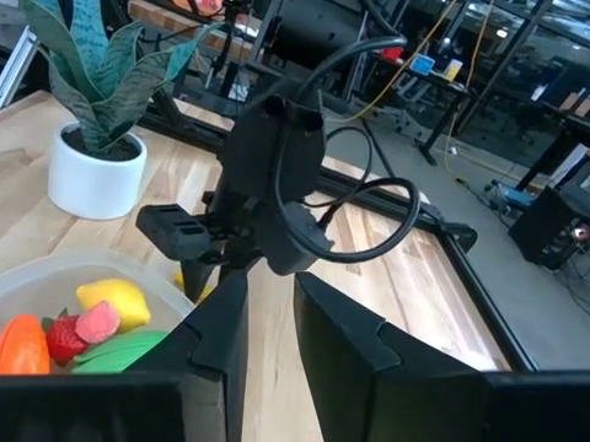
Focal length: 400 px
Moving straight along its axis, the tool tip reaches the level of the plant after 297 mm.
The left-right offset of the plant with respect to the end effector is 138 mm to the left.
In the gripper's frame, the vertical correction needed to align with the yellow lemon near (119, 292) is 108 mm down.
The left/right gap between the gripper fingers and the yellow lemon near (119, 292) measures 107 mm to the left.
